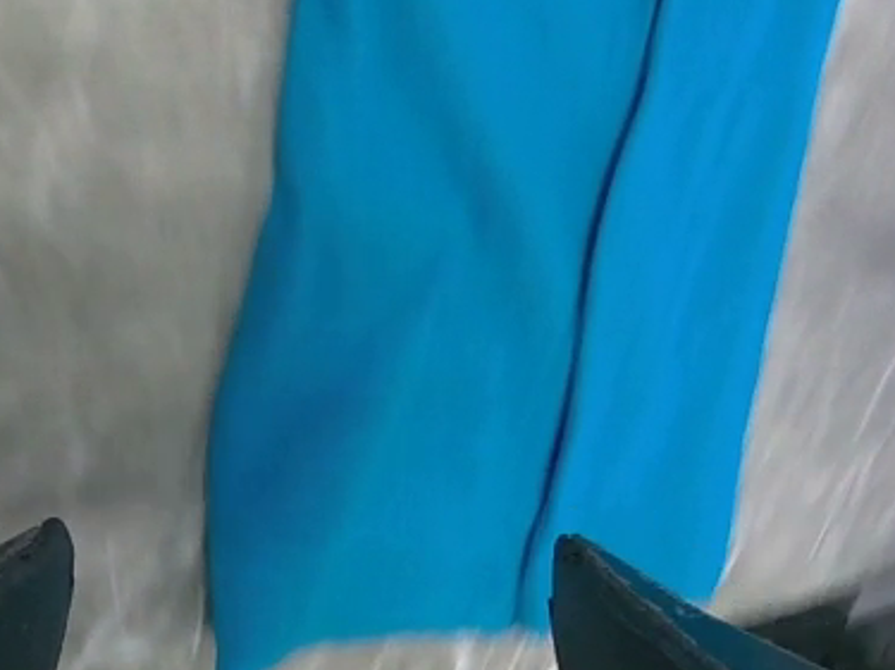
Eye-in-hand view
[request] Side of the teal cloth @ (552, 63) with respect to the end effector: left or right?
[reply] Right.
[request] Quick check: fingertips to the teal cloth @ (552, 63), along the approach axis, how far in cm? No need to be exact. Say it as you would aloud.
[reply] Fifteen centimetres.
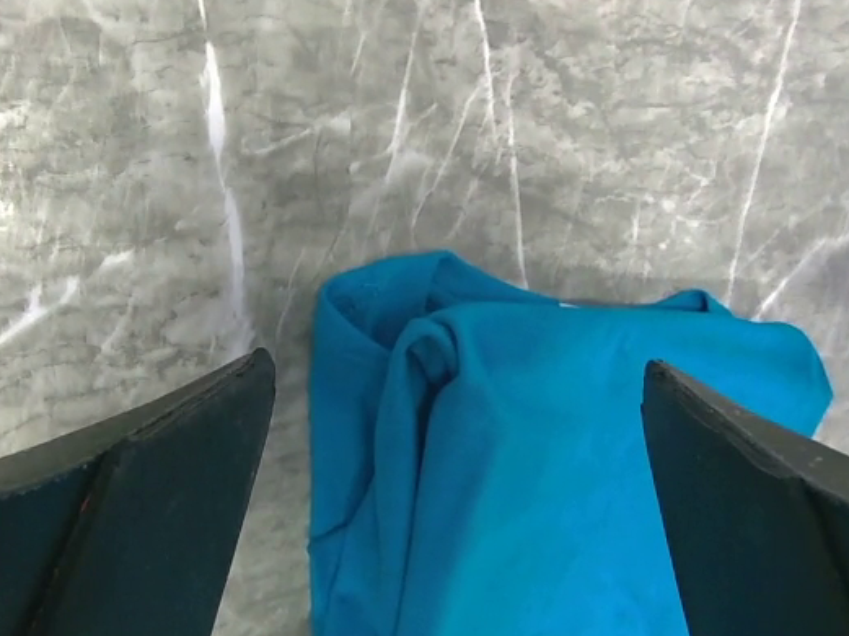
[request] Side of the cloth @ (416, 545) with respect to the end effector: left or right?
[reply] Left.
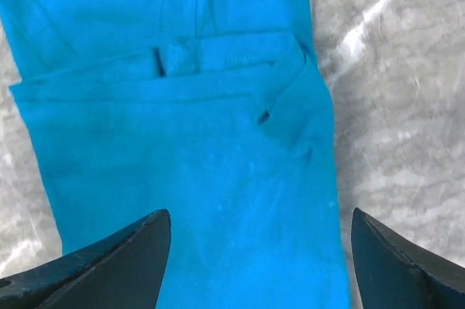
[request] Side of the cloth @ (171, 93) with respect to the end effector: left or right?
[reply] Left.
